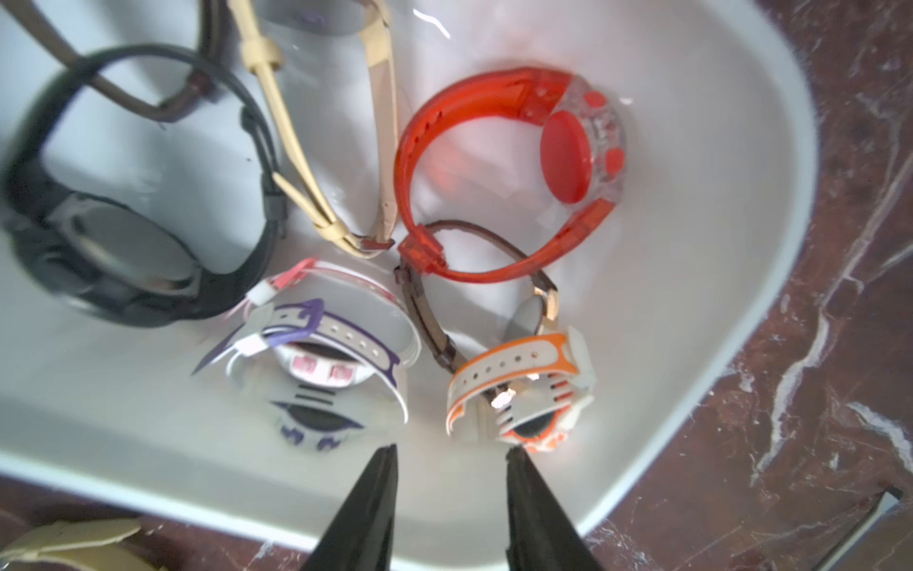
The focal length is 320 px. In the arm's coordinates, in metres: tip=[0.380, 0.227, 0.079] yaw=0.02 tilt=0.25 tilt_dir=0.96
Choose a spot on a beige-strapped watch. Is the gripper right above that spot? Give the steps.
Beige-strapped watch: at (261, 54)
Where the gripper would land: (440, 411)
Error right in the picture: about -0.046 m
Error up in the picture: about 0.105 m
Picture right, in the arm's axes = (cos(yaw), sin(yaw)) = (cos(0.02), sin(0.02)) = (1.000, 0.020)
Picture up, in the arm's axes = (-sin(yaw), cos(yaw)) = (-0.020, 1.000)
Move = error right * picture right + error up * picture up = -0.046 * (1.000, 0.020) + 0.105 * (-0.020, 1.000) = (-0.048, 0.104) m
New position = tip + move = (0.380, 0.227) + (-0.048, 0.104) = (0.332, 0.331) m
Length of the move = sqrt((-0.048)^2 + 0.104^2) = 0.115 m
Lined up (within 0.02 m)? 0.115 >= 0.02, so no
